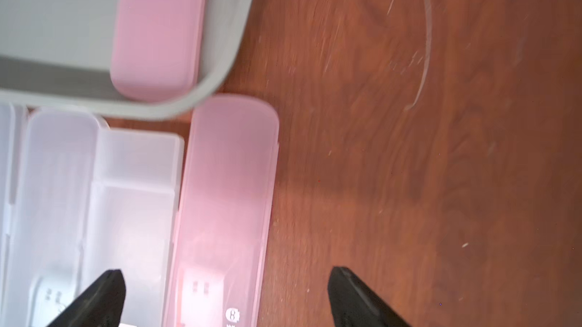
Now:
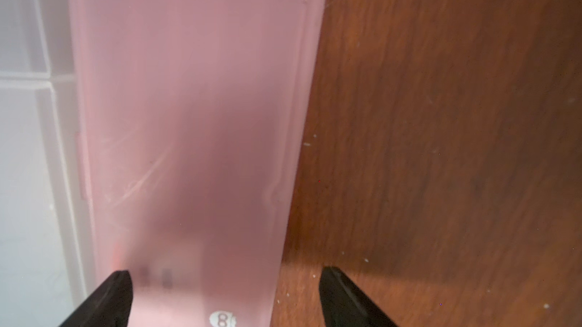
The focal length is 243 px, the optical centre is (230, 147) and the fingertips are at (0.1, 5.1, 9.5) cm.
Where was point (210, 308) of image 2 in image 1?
[226, 306]
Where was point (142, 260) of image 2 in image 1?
[195, 277]
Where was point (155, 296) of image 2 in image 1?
[199, 301]
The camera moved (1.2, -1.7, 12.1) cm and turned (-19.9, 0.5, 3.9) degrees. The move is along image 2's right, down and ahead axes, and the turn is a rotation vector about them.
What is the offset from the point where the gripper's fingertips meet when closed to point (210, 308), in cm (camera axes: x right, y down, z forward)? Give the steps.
Same point in image 1: (226, 306)
Lens distortion: small
Corrected for the turn = (226, 306) rotated by (19.9, -0.5, -3.9) degrees = (231, 204)
Parallax in y = 204 - 308 = -104 px
Pixels from centre = 204 - 147 = 57 px
Depth = (focal length · move down - pixels from centre · move ahead) / parallax = (243 · (-1.7) - 57 · 12.1) / (-104) = (-413.1 - 689.7) / (-104) = -1102.8 / (-104) = 10.6 cm
Right of the camera ≈ -0.9 cm
Down from the camera ≈ 6.5 cm
Offset = (right, down, depth) - fingertips = (-0.9, 6.5, 10.6) - (0.1, 5.1, 9.5) = (-1.0, 1.4, 1.1) cm
Is that point where the fingertips would close? no
